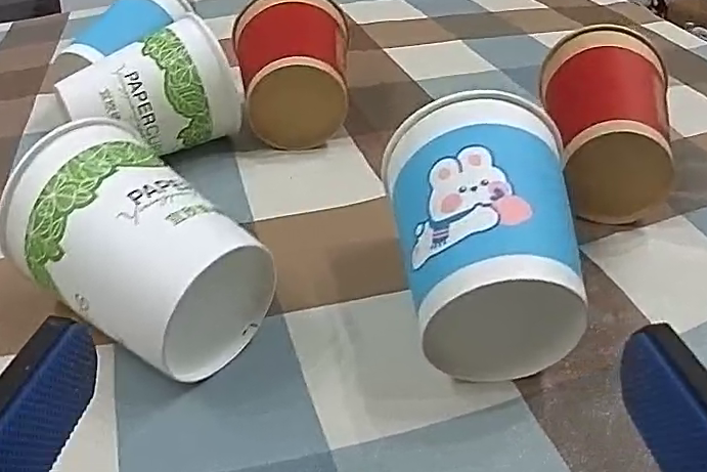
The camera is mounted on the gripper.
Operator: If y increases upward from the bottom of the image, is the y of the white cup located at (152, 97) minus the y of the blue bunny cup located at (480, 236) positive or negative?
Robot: positive
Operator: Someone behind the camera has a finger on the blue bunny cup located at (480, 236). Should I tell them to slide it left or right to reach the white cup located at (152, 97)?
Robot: left
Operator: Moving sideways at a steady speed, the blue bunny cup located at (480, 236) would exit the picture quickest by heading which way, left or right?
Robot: right
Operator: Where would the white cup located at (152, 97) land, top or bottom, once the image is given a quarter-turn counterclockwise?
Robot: bottom
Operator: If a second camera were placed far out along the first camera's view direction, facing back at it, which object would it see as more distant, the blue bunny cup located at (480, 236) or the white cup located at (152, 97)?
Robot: the blue bunny cup
